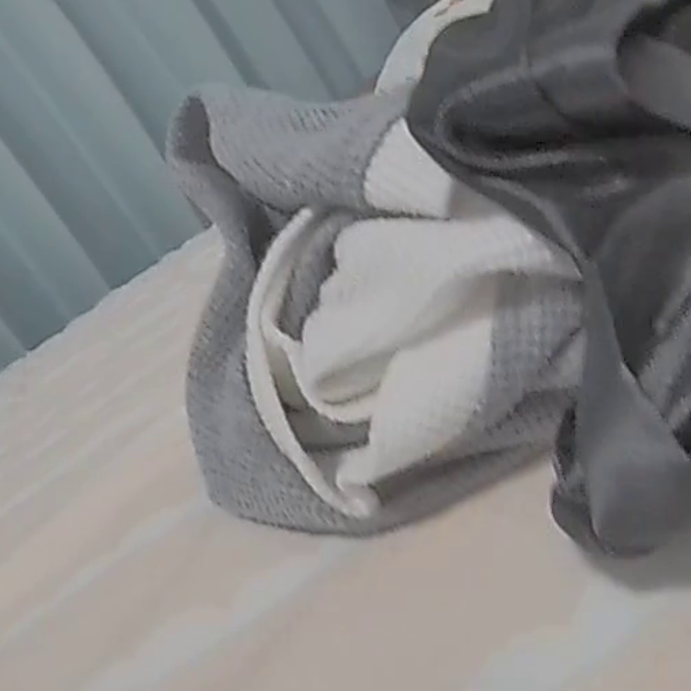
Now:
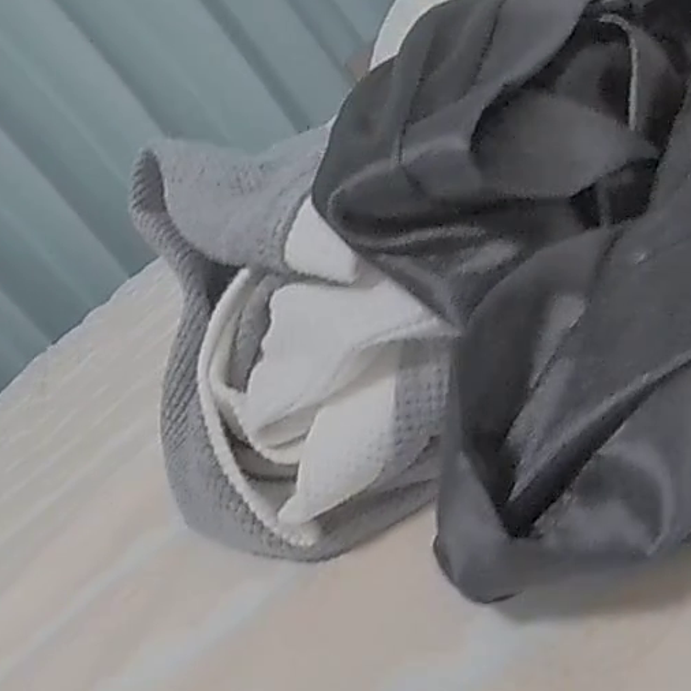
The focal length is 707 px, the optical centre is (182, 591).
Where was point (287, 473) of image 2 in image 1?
[348, 433]
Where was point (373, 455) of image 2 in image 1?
[461, 405]
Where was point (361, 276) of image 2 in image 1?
[456, 207]
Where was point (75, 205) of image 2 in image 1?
[68, 219]
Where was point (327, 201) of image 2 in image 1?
[433, 116]
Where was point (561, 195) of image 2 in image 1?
[689, 129]
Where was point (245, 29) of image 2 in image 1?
[252, 58]
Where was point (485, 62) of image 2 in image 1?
[596, 2]
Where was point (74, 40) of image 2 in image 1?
[82, 53]
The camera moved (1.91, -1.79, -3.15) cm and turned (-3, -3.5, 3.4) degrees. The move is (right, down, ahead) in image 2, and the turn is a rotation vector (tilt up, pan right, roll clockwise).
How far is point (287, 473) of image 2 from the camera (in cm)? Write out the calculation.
In image 1: (348, 433)
Lens distortion: small
With the camera's turn undone = (348, 433) rotated by (3, 3.5, -3.4) degrees = (386, 380)
Parallax in x = 386 - 287 = 99 px
Pixels from centre = 386 - 182 = 204 px
Depth = (focal length × move right - pixels from centre × move ahead) / parallax = (707 × 1.91 - 204 × (-3.15)) / 99 = (1350.37 - (-642.6)) / 99 = 1992.97 / 99 = 20.1 cm
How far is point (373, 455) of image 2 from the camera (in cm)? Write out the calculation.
In image 1: (461, 405)
Lens distortion: too large to triangulate
Depth by eye ≈ 16.9 cm
